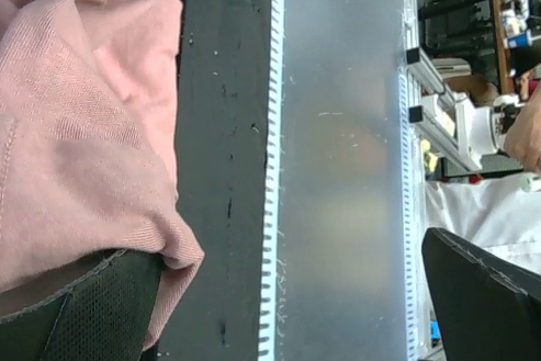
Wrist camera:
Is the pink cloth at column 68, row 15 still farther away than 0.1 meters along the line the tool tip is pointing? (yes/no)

No

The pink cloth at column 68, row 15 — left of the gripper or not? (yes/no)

Yes

